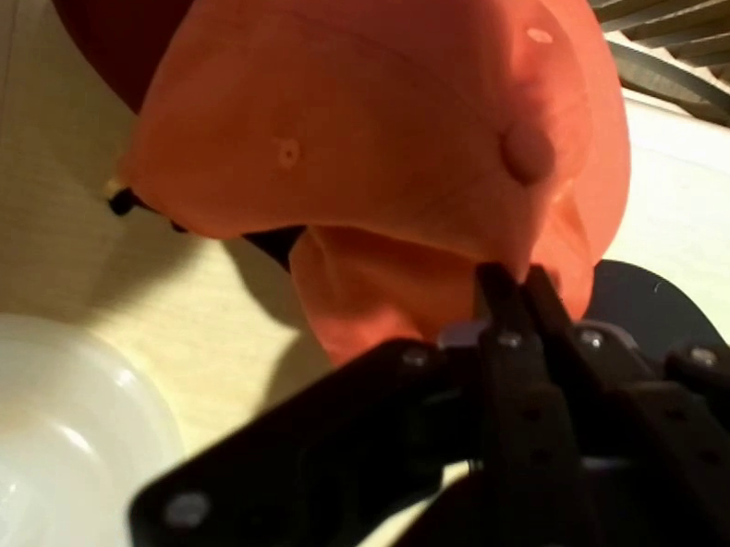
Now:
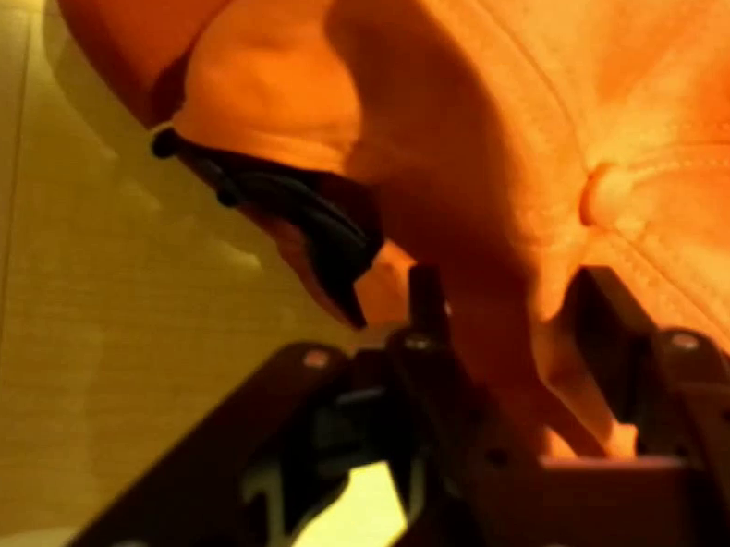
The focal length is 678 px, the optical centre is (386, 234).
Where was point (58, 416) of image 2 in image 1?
[26, 244]
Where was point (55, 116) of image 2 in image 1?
[35, 46]
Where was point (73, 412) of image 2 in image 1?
[36, 243]
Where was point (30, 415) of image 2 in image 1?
[8, 241]
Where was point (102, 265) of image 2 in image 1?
[61, 151]
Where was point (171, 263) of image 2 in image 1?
[108, 157]
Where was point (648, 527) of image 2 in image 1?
on the gripper
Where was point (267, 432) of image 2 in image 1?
on the gripper
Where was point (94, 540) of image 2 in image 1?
on the gripper
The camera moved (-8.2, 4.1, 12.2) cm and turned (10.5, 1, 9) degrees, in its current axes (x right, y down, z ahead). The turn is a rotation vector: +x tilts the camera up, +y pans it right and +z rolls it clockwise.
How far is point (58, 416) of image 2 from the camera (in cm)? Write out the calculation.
Match in image 1: (26, 244)
Lens distortion: small
Without the rotation = (26, 244) rotated by (-10.5, -1, -9) degrees = (17, 430)
Disparity in x = 17 − 58 = -41 px
Pixels from centre = 17 − 386 = -369 px
Depth = (focal length × move right − pixels from centre × move ahead) ÷ disparity = (678 × (-8.2) − (-369) × 12.2) ÷ (-41) = (-5559.6 − (-4501.8)) ÷ (-41) = -1057.8 ÷ (-41) = 25.8 cm
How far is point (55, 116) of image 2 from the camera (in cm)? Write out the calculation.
Match in image 1: (35, 46)
Lens distortion: small
Without the rotation = (35, 46) rotated by (-10.5, -1, -9) degrees = (14, 230)
Disparity in y = 230 − 116 = 114 px
Pixels from centre = 230 − 234 = -4 px
Depth = (focal length × move down − pixels from centre × move ahead) ÷ disparity = (678 × 4.1 − (-4) × 12.2) ÷ 114 = (2779.8 − (-48.8)) ÷ 114 = 2828.6 ÷ 114 = 24.8 cm
